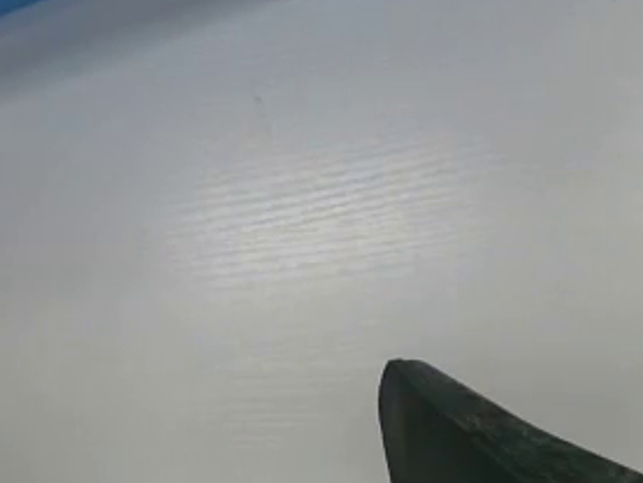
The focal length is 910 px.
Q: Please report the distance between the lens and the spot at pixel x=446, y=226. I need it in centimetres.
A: 40.3 centimetres.
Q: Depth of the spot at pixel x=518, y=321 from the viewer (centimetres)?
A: Maybe 39.7 centimetres.
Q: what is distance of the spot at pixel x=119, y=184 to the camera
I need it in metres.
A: Its depth is about 0.421 metres.
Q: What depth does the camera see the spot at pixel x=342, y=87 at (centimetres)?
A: The depth is 41.2 centimetres.
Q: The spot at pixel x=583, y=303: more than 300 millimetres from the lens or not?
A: yes
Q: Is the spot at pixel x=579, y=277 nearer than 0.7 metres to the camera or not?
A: yes
